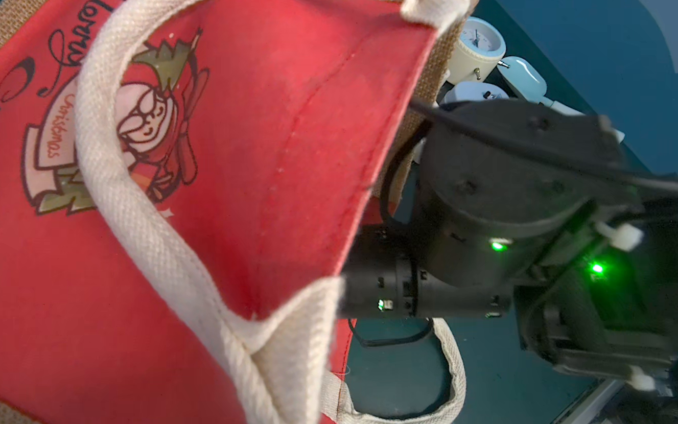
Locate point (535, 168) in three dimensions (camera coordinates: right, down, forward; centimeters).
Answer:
(7.5, -1.6, 15.1)

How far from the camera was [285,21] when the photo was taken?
11.9 centimetres

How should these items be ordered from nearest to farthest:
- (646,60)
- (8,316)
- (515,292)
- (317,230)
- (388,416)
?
1. (317,230)
2. (8,316)
3. (515,292)
4. (388,416)
5. (646,60)

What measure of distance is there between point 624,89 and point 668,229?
23.02 inches

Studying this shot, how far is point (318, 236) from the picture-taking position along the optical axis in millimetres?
87

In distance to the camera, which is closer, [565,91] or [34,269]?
[34,269]

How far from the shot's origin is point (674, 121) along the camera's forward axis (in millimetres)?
592

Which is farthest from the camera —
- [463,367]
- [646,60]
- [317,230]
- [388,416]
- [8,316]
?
[646,60]

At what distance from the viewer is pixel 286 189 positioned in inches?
3.69

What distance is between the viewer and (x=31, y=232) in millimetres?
121

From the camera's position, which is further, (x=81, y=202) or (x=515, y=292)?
(x=515, y=292)

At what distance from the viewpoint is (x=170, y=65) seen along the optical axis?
136mm

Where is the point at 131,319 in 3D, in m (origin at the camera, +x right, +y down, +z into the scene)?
(-0.076, 0.037, 0.113)

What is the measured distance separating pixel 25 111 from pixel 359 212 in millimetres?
175

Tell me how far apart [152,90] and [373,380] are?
0.957ft

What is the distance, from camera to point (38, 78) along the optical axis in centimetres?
15.4

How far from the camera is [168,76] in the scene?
136 mm

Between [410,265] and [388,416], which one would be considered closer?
[410,265]

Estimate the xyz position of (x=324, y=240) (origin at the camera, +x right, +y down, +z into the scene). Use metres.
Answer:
(-0.004, 0.007, 0.086)

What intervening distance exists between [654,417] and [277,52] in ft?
1.54

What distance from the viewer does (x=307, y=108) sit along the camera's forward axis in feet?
0.34

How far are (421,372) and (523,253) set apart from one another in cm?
23.1
